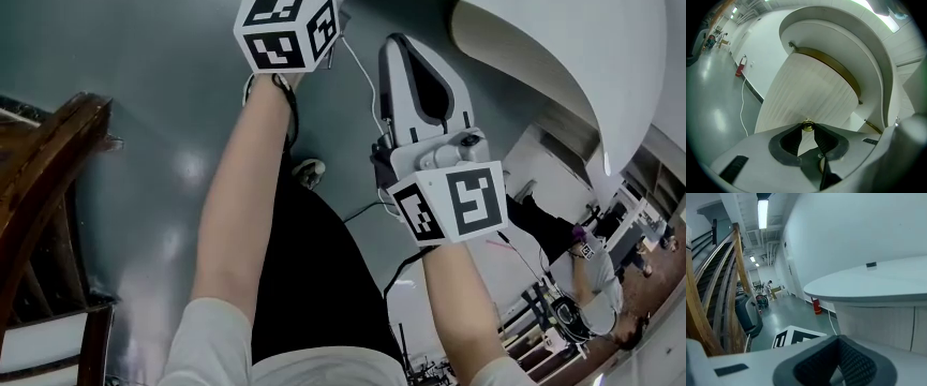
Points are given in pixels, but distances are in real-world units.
What is the distance between the spot at (763, 334) and the spot at (859, 297), measured point to point? Answer: 2.1 meters
Estimate the true distance between the spot at (793, 305) and the spot at (747, 239). Answer: 2.6 meters
Compute the depth of the spot at (902, 249) in camera coordinates. Answer: 0.4 meters
What's the depth to the spot at (747, 239)? Answer: 3.2 meters
